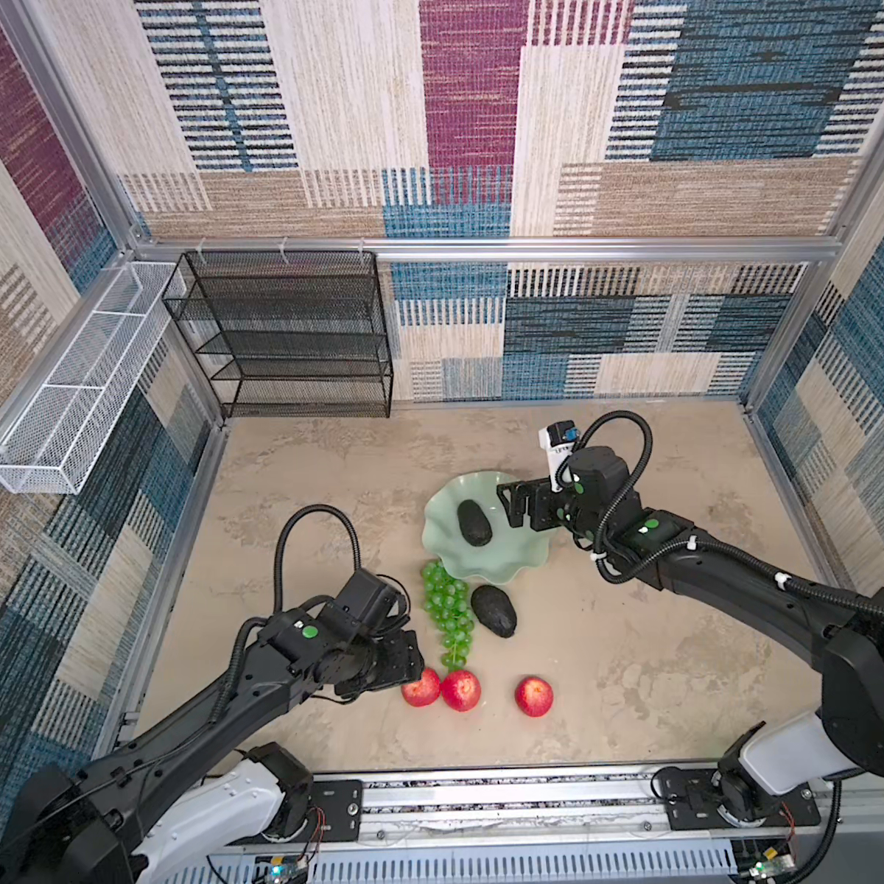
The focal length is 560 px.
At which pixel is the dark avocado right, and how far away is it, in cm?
(476, 527), 98.6 cm
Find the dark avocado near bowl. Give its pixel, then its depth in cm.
(492, 605), 88.5 cm
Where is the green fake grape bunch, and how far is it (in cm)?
(449, 597), 89.2 cm
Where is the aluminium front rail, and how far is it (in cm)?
(542, 823), 74.1 cm
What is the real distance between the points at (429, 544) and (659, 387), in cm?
66.0
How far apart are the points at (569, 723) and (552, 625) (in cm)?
14.9
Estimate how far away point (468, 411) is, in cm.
123.0
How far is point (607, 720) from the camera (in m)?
0.824
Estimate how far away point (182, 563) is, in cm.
102.0
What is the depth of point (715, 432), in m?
1.186
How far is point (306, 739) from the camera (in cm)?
81.2
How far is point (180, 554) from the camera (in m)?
1.047
